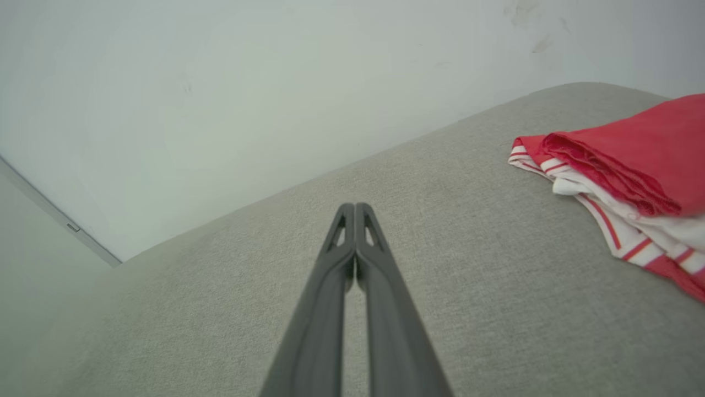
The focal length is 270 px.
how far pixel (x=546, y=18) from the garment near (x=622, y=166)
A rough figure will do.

20 inches.

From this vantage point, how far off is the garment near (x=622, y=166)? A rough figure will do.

7 inches.

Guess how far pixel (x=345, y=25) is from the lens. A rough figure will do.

21 inches.

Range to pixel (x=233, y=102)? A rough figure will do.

25 inches.

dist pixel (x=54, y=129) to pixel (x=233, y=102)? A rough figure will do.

21 inches.

